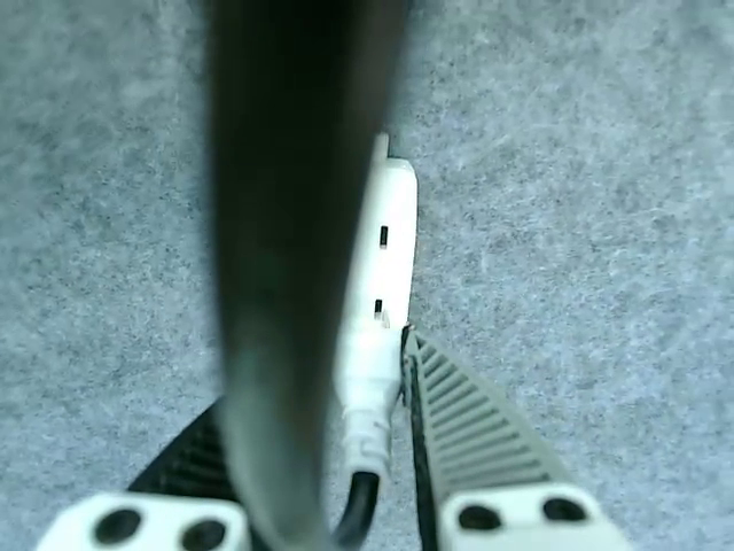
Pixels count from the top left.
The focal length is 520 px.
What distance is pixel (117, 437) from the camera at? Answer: around 19.5 cm
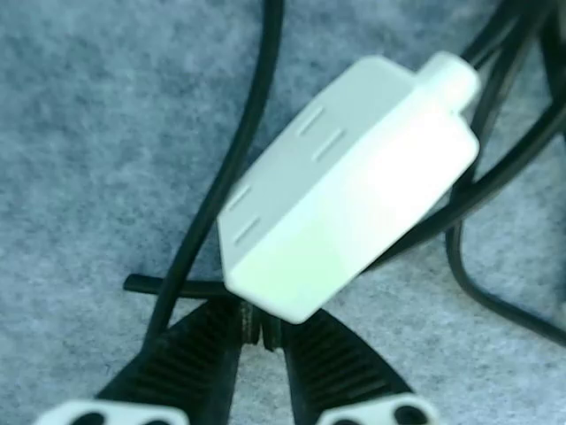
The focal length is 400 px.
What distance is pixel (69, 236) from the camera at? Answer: around 11.4 cm
